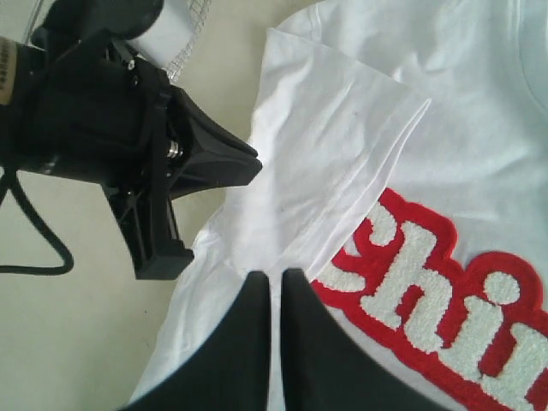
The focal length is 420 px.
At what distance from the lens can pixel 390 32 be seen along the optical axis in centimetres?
29.3

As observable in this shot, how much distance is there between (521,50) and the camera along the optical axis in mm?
250

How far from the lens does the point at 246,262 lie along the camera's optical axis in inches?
12.03

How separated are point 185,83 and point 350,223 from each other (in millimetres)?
217

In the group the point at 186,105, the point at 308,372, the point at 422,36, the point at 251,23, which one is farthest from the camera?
the point at 251,23

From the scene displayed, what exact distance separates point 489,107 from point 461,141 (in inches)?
0.98

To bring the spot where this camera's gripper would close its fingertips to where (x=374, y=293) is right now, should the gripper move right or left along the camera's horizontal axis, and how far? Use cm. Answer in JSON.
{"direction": "right", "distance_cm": 6.3}

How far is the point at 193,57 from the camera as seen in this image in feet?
1.32

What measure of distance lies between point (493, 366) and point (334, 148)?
0.16 metres

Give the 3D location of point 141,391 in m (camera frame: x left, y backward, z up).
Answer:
(0.107, -0.349, -0.169)

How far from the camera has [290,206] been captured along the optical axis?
29.7cm

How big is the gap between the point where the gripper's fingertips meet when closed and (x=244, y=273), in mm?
191

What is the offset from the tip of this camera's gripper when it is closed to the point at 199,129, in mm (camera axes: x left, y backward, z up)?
(39, -100, 63)

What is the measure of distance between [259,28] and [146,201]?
23.3cm

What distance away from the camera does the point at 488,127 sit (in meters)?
0.25

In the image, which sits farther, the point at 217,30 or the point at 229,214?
the point at 217,30

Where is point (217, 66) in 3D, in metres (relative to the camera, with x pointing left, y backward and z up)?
(0.050, -0.385, 0.109)

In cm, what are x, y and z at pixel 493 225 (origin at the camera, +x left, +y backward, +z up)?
(-12.7, -24.3, -2.3)

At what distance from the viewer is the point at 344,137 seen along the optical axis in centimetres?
28.8

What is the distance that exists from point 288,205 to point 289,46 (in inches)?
4.88

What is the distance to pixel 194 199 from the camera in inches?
14.50

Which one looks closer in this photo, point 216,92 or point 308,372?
point 308,372

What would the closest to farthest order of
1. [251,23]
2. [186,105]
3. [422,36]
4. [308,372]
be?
[308,372] < [186,105] < [422,36] < [251,23]

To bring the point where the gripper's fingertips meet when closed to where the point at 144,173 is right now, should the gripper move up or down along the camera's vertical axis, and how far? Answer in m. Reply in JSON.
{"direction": "up", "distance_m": 0.040}

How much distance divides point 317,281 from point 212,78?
20.8cm

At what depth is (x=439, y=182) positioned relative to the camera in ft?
0.86
